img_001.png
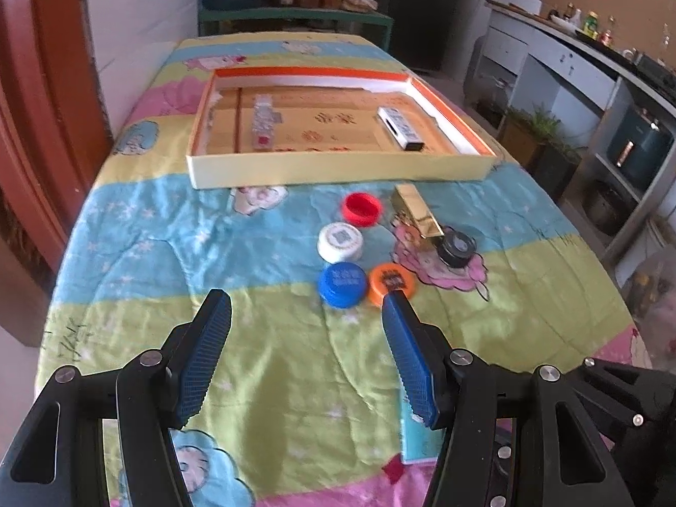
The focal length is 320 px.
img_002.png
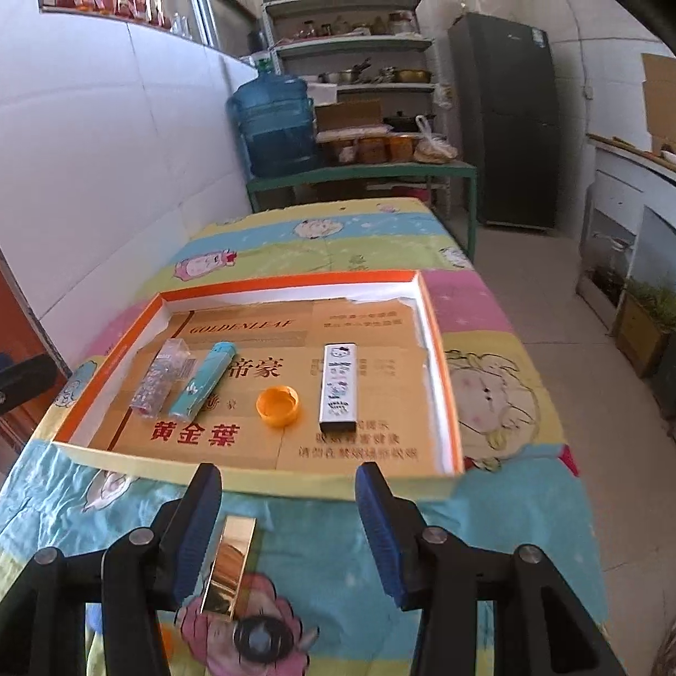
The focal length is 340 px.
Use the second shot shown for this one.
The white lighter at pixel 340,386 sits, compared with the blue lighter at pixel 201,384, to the right in the photo.
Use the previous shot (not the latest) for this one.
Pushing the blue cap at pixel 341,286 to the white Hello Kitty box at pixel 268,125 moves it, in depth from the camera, farther
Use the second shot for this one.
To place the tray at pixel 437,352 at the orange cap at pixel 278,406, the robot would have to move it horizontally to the left in the image.
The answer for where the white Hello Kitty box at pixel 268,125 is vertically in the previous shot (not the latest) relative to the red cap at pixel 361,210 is up.
